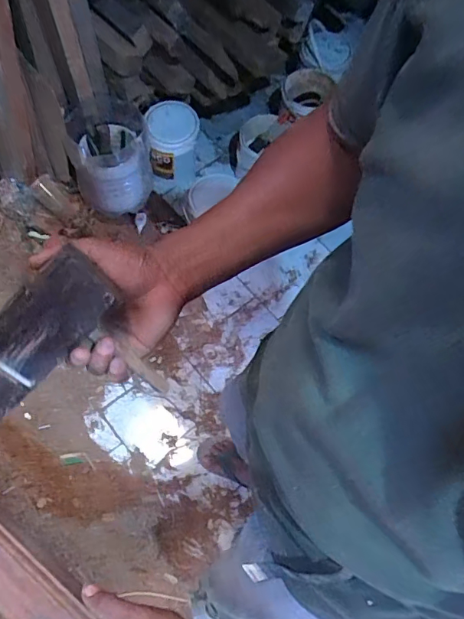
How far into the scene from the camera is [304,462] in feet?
1.127

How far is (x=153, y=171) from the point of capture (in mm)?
1597

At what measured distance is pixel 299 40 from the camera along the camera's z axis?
1638mm

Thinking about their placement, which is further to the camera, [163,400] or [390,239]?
[163,400]

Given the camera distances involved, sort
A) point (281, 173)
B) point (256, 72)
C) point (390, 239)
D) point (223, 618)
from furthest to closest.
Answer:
point (256, 72) > point (223, 618) > point (281, 173) > point (390, 239)

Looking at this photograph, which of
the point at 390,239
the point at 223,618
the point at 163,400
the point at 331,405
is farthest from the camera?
the point at 163,400

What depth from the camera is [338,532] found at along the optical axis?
344 mm

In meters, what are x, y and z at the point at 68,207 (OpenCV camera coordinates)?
(-0.575, -0.351, 1.609)

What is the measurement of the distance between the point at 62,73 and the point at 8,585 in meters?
1.322

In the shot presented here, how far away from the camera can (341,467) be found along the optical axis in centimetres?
30.6

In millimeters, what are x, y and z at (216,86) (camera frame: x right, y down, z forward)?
(-57, -675, 1500)

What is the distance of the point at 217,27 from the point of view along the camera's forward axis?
1374mm

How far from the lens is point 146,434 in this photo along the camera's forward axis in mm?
1320

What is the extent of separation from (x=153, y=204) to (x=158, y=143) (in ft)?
0.649

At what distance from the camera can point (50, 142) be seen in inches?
56.51

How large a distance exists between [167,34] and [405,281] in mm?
1309

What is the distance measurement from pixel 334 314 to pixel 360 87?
16.2 cm

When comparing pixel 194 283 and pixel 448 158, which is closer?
pixel 448 158

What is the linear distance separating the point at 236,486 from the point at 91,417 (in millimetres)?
465

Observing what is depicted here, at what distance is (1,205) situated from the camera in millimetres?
1527

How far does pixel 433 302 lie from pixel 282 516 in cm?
32.3

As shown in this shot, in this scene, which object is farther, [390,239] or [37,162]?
[37,162]

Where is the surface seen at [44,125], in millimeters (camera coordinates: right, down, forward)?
(-555, -538, 1368)
